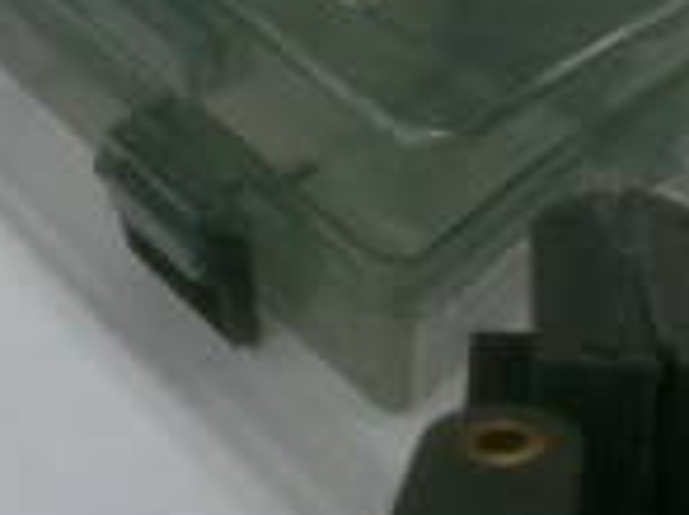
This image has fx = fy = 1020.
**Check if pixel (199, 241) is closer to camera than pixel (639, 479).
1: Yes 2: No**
2: No

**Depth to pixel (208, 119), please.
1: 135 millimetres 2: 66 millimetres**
1: 135 millimetres

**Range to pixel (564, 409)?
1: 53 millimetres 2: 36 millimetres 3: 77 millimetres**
3: 77 millimetres

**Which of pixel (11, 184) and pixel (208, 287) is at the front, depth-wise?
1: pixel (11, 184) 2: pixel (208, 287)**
2: pixel (208, 287)

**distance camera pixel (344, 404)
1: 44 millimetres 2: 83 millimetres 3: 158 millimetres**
3: 158 millimetres

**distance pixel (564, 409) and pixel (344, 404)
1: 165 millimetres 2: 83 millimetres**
2: 83 millimetres

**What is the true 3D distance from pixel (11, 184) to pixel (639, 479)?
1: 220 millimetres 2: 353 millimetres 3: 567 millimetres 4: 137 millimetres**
4: 137 millimetres

